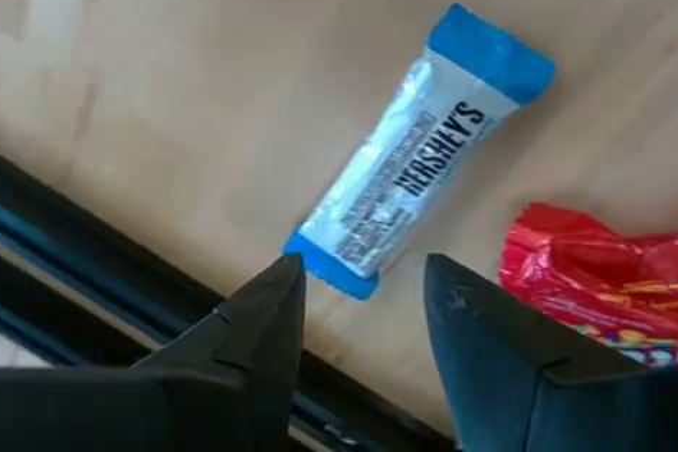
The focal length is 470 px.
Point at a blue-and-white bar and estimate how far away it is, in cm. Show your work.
Location: (418, 150)
Edges: (333, 286), (507, 32)
Size in the image = √((507 - 333)² + (286 - 32)²) = 308 px
Physical size ≈ 9.0 cm
Distance = focal length · physical size / size in the image = 470 · 9.0 / 308 = 13.7 cm
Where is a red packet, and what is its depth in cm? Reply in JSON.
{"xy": [649, 278], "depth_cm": 12.4}
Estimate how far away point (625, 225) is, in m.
0.14
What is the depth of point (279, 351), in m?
0.07
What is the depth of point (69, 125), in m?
0.17
